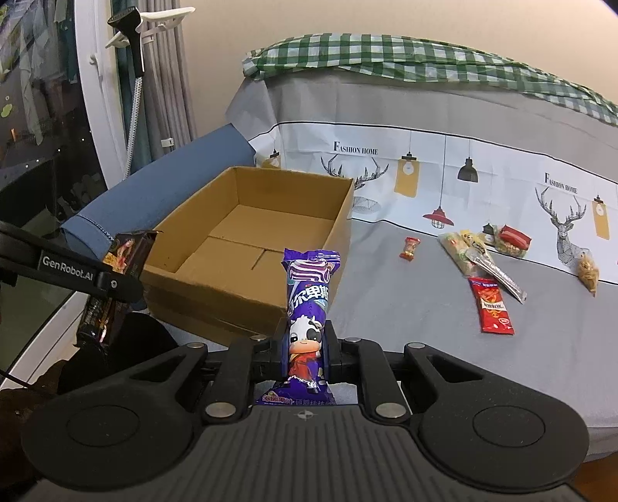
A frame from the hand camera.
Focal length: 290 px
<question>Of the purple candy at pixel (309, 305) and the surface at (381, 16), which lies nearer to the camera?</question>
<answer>The purple candy at pixel (309, 305)</answer>
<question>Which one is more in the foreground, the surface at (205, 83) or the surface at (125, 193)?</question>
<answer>The surface at (125, 193)</answer>
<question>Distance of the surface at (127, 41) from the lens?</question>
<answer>~61.4 cm</answer>
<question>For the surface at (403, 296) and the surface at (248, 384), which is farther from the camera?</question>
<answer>The surface at (403, 296)</answer>
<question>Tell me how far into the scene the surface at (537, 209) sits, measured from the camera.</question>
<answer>~56.3 cm</answer>
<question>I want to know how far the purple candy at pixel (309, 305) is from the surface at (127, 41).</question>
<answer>~107.1 cm</answer>
